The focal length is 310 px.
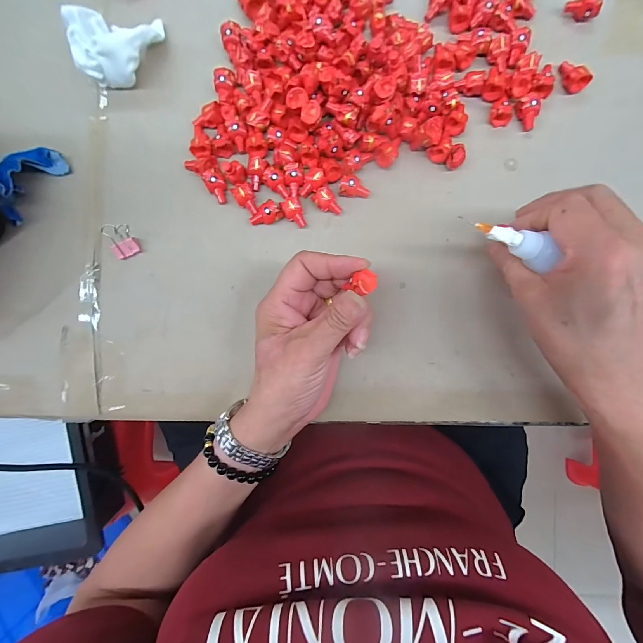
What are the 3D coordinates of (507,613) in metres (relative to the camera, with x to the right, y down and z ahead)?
(0.099, 0.155, 0.164)

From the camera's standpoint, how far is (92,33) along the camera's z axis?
0.24 metres

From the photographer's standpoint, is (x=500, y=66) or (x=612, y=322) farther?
(x=500, y=66)

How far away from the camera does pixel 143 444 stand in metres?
0.58

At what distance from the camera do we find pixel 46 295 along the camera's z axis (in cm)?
26.1

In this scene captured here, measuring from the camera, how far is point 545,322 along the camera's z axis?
191mm

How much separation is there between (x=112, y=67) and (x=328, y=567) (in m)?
0.39

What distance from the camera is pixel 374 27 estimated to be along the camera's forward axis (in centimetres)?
25.2

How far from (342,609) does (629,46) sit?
46.7 cm

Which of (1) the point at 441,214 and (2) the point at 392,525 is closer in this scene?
(2) the point at 392,525

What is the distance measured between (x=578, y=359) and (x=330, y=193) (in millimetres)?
203

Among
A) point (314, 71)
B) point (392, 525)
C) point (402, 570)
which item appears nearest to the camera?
point (402, 570)

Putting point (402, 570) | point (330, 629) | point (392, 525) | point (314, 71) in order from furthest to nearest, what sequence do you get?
point (314, 71)
point (392, 525)
point (402, 570)
point (330, 629)

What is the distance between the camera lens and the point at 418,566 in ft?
0.61

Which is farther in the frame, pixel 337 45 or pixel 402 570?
pixel 337 45

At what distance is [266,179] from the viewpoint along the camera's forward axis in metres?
0.25

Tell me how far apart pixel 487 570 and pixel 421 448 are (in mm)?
158

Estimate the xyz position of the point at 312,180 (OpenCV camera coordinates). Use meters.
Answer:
(-0.007, -0.113, 0.248)

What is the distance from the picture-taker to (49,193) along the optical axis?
26.1 cm

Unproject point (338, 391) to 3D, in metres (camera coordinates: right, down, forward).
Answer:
(0.014, 0.059, 0.262)

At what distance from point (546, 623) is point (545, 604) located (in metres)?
0.02

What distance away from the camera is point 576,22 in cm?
26.1

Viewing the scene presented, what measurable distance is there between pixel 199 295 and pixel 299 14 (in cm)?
24.2
